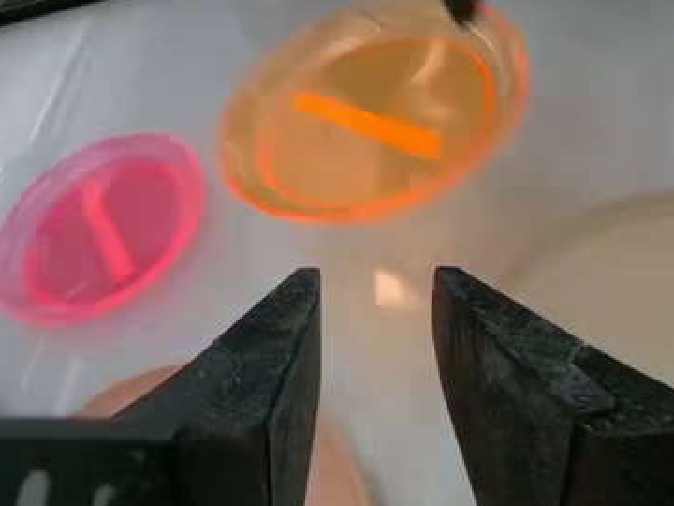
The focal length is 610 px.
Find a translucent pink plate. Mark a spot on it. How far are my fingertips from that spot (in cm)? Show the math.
Where the fingertips would meet: pixel (381, 305), depth ~ 11.0 cm
Translucent pink plate: pixel (102, 222), depth ~ 42.4 cm
Ahead = object depth - fingertip depth = 42.4 - 11.0 = 31.4 cm
Right of the fingertips ~ -16.6 cm
Down from the fingertips ~ -0.3 cm
Straight-line distance = sqrt(ahead**2 + right**2 + down**2) = sqrt(31.4**2 + (-16.6)**2 + (-0.3)**2) = 35.5 cm
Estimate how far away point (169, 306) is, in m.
0.363
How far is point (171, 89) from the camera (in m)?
0.505
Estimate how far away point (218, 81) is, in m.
0.494
